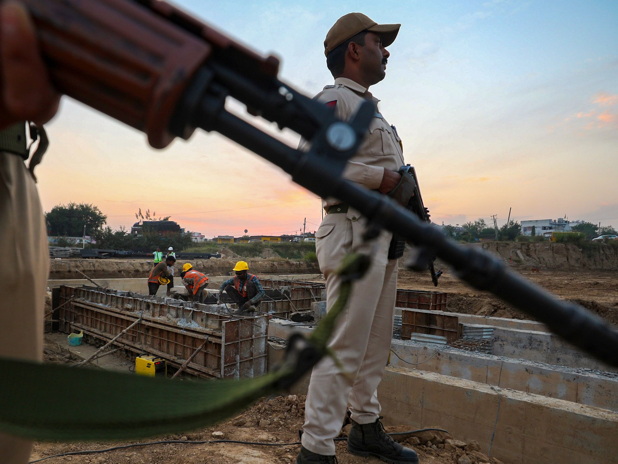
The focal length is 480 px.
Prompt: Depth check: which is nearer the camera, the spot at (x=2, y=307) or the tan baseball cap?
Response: That's the spot at (x=2, y=307).

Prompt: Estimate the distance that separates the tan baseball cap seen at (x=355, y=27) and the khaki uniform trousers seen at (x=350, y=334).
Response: 4.1 ft

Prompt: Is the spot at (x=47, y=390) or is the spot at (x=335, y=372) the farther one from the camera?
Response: I'd go with the spot at (x=335, y=372).

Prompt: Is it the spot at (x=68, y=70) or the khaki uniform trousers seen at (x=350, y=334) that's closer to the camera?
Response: The spot at (x=68, y=70), by the look of it.

